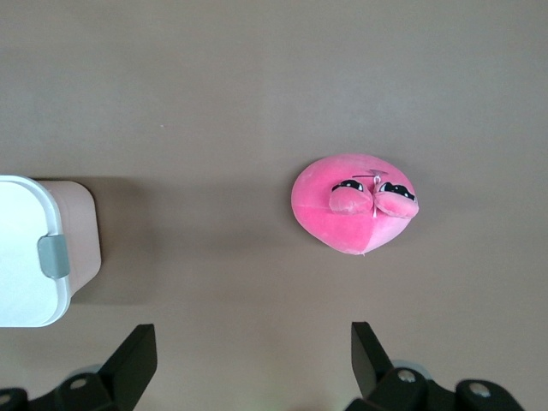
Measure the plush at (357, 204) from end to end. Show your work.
Real size ≈ 15.8 cm
Opposite edges: (314, 161), (391, 238)
Apparent size = √((391 − 314)² + (238 − 161)²) = 109 px
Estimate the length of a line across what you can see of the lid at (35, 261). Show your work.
Real size ≈ 22.5 cm
Opposite edges: (35, 181), (35, 326)
Apparent size = 326 − 181 = 145 px
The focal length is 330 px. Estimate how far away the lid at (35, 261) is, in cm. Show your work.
Distance = focal length × real size ÷ apparent size = 330 × 22.5 ÷ 145 = 51.2 cm
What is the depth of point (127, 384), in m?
0.121
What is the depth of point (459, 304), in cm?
60.6
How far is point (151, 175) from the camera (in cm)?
60.7
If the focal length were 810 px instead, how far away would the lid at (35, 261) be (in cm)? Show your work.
Distance = focal length × real size ÷ apparent size = 810 × 22.5 ÷ 145 = 125.7 cm
